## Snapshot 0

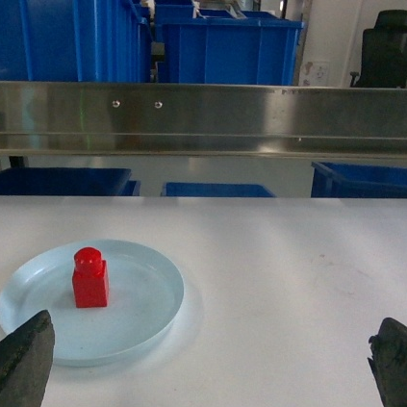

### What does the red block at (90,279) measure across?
3.2cm.

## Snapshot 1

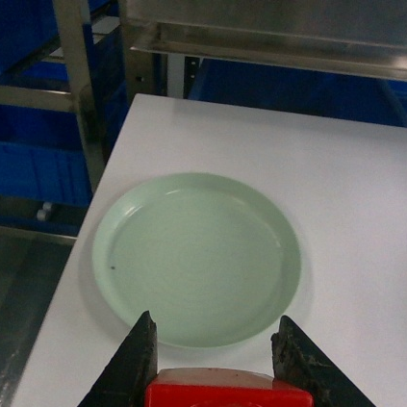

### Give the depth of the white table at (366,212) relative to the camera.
39.1cm.

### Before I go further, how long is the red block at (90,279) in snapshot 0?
6.1cm.

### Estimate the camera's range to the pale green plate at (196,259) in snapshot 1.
34.6cm.

